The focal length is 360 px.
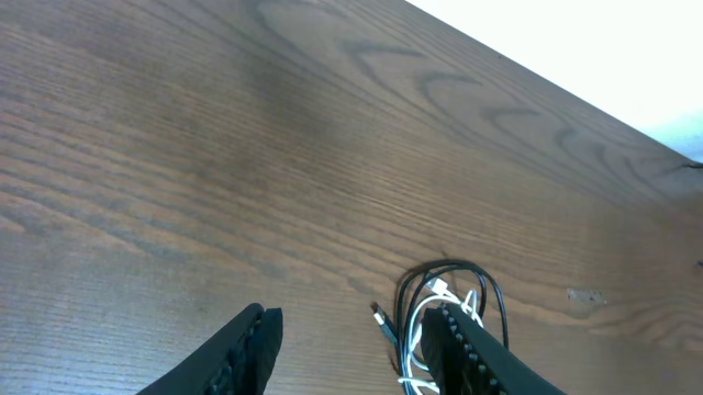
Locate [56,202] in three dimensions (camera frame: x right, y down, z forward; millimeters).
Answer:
(-208, 3, 247)

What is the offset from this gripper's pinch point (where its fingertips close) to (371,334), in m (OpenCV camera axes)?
(0.017, 0.092, 0.234)

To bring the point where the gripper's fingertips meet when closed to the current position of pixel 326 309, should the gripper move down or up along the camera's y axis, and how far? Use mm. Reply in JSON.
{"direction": "down", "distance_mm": 65}

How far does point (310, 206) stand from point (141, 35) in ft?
0.66

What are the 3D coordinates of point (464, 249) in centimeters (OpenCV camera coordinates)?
(12.2, 5.7, 39.6)

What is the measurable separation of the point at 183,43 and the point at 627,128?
684 mm

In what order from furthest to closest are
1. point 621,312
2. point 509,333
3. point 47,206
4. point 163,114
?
point 621,312 > point 509,333 > point 163,114 > point 47,206

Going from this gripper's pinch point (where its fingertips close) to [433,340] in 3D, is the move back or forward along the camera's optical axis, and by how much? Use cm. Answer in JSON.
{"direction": "back", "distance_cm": 2.3}

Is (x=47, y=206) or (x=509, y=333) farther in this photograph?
(x=509, y=333)

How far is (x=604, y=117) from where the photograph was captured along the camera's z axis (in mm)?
579

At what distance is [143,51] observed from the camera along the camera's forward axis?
292mm

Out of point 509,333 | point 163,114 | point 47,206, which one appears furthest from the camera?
point 509,333

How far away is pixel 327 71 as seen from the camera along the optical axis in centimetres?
36.5

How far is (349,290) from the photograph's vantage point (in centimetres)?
32.8

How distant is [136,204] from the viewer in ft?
0.88

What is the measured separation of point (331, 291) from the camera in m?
0.32

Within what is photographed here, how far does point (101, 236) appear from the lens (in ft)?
0.83

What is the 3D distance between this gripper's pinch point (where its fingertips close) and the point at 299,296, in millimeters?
223

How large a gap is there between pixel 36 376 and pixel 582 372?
1.776 feet

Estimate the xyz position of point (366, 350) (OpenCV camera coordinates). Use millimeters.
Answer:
(11, 139, 324)

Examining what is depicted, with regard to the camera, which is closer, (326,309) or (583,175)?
(326,309)

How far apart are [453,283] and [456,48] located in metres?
0.29

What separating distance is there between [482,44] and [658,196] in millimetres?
421

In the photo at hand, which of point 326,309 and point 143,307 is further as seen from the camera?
point 326,309

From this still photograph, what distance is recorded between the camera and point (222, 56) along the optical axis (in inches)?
12.60

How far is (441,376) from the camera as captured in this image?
0.07 metres
